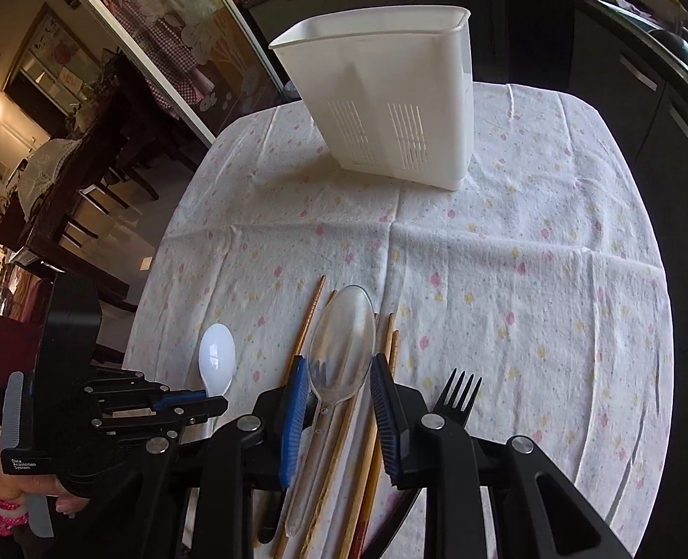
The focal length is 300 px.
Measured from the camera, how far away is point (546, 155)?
246mm

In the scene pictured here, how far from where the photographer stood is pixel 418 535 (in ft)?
0.501

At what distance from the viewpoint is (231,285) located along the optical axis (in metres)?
0.295

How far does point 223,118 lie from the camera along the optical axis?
1116 millimetres

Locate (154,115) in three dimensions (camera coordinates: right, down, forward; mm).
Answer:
(-1028, -925, 1245)

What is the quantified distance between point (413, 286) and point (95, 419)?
24.4 centimetres

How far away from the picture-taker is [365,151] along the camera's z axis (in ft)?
0.873

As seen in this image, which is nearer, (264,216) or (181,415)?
(181,415)

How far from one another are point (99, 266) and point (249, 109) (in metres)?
1.720

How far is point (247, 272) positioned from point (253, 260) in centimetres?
1.4

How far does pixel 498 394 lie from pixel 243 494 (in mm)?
185

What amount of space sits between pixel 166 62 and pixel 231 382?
1.353 m

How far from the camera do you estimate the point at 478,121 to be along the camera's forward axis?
0.290 metres

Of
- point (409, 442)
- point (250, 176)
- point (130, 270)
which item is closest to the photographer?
point (409, 442)

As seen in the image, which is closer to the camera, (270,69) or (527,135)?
(527,135)

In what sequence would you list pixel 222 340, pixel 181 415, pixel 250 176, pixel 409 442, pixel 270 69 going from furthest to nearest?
pixel 270 69 > pixel 250 176 > pixel 222 340 > pixel 181 415 > pixel 409 442

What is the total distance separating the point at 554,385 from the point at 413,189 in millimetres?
211

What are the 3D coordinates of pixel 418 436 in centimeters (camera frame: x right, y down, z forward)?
(2.2, 4.4, 7.6)

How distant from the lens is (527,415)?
0.551 feet

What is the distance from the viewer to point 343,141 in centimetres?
26.7

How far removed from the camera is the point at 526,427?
0.540 ft

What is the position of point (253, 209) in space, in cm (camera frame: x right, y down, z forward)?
(-10.3, -8.0, 33.0)

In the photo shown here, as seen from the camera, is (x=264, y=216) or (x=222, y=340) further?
(x=264, y=216)
